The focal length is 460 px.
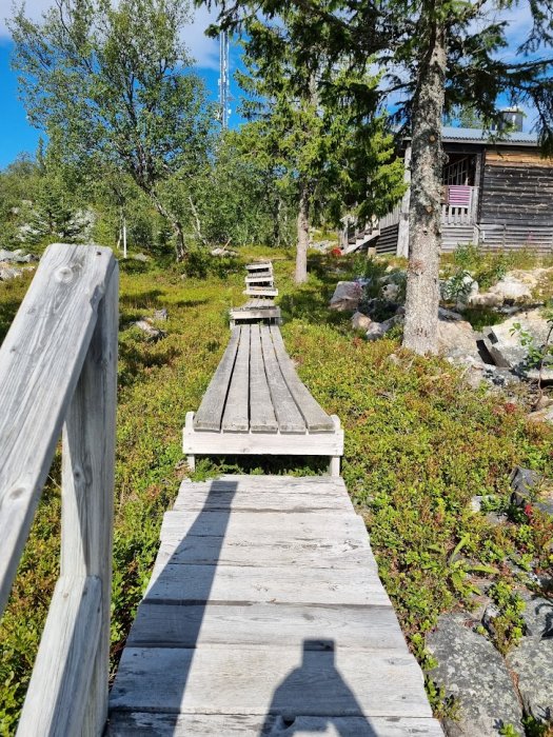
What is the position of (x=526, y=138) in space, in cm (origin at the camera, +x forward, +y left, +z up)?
(2145, -1174, 1083)

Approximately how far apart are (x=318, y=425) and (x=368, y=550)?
143 centimetres

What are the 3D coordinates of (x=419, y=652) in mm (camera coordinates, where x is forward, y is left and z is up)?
(2822, -887, -1757)

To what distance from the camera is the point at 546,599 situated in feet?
10.4

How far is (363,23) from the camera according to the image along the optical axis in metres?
8.06

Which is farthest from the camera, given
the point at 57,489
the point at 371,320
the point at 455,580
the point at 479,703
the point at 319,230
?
the point at 319,230

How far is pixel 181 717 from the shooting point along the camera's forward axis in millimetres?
1946

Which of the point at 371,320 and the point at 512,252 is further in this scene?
the point at 512,252

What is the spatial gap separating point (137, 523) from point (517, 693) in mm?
2804

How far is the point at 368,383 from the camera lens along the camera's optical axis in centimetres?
689

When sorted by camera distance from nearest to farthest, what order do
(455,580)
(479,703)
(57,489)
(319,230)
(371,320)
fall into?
(479,703) < (455,580) < (57,489) < (371,320) < (319,230)

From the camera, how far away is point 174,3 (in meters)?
21.3

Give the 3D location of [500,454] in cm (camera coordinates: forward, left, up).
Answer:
(480, -236, -90)

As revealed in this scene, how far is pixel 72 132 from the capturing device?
68.5 feet

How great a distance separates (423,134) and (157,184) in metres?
15.5

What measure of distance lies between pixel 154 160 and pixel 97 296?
2333 cm

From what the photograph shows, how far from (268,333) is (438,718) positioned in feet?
28.2

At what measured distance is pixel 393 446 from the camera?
5066mm

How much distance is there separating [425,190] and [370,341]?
2.89 meters

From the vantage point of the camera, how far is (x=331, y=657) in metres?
2.26

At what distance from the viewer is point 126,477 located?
4535 mm

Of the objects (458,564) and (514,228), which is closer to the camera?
(458,564)

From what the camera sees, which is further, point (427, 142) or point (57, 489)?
point (427, 142)
